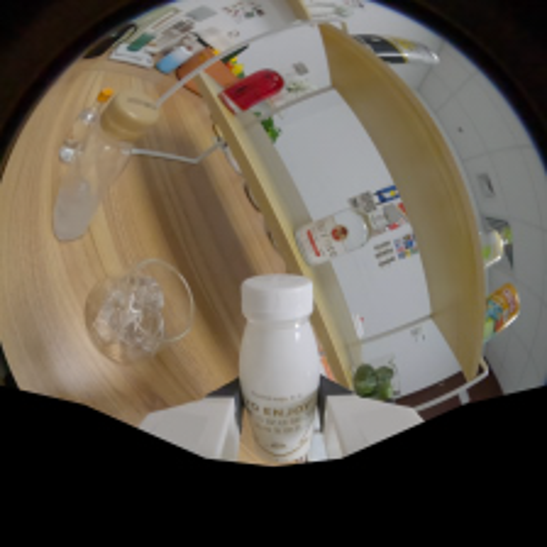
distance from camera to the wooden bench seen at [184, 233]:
11.7 in
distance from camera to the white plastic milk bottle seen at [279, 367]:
3.6 in
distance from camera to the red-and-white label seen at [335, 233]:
6.8 in
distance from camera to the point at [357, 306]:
81.0 in
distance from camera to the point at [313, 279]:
7.8 in
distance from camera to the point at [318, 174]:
70.7 in
